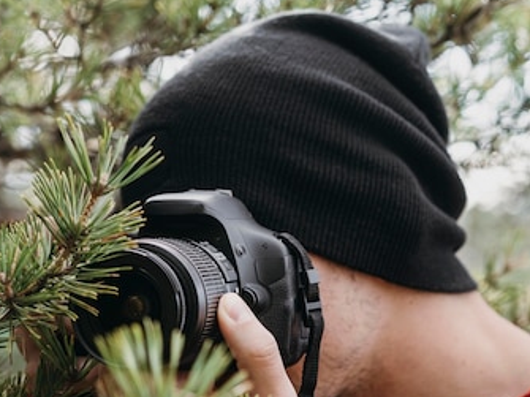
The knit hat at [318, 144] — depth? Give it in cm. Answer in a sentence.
The knit hat at [318, 144] is at a depth of 106.4 cm.

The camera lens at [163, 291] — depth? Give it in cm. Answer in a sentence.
The camera lens at [163, 291] is at a depth of 81.7 cm.

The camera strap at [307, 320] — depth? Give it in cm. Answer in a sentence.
The camera strap at [307, 320] is at a depth of 95.4 cm.

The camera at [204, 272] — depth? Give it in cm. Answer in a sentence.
The camera at [204, 272] is at a depth of 85.3 cm.

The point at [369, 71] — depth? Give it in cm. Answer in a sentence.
The point at [369, 71] is at a depth of 111.1 cm.

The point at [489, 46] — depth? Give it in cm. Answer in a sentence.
The point at [489, 46] is at a depth of 121.1 cm.

